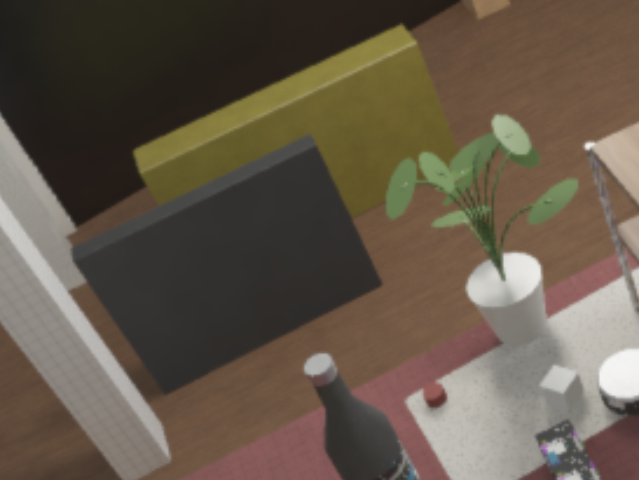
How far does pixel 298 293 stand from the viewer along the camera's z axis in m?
2.863

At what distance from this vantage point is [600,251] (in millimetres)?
2714

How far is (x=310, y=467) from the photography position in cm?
157.9

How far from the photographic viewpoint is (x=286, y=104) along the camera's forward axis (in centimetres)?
294.7

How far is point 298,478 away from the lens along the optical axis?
5.156 feet

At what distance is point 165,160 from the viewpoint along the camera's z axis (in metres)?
2.947
